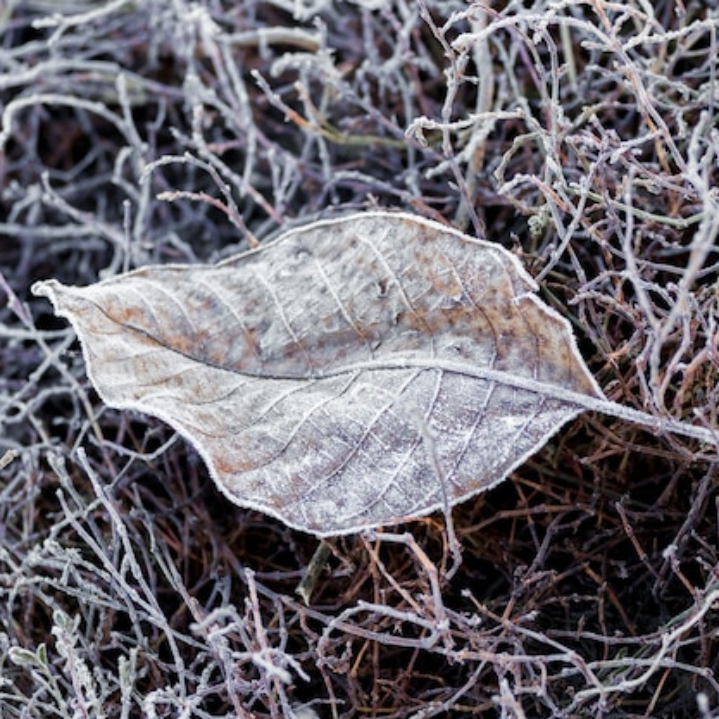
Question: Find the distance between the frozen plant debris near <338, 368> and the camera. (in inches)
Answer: 9.7 in.

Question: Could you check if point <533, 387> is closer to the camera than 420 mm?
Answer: Yes.

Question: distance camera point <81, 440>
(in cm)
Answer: 27.4 cm.

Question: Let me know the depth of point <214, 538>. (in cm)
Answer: 25.9 cm.

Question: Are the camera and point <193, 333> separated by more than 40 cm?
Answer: No.

